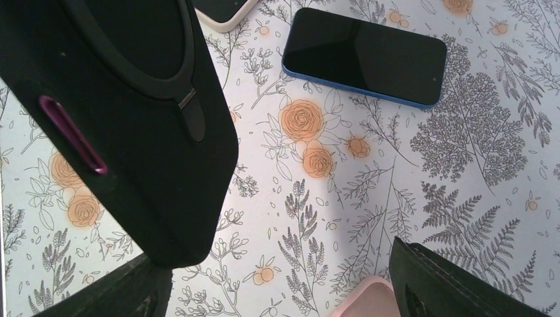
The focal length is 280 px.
<question>If a tag for the gripper must sit beside it facing away from the blue-edged phone, should it go on the gripper's left or right side?</question>
<answer>left</answer>
<question>If a robot told to pick up whichever of the blue-edged phone or the magenta side button at pixel (53, 109) is on the left grabbed the wrong one, which did it grab?</question>
<answer>the blue-edged phone</answer>
<question>If the robot turns its camera a little to the left, does the black phone case at pixel (160, 189) move toward the middle of the view?</question>
<answer>yes</answer>
<question>Reading the image from its top edge downward, does the blue-edged phone come after the magenta side button at pixel (53, 109)?</question>
<answer>no</answer>
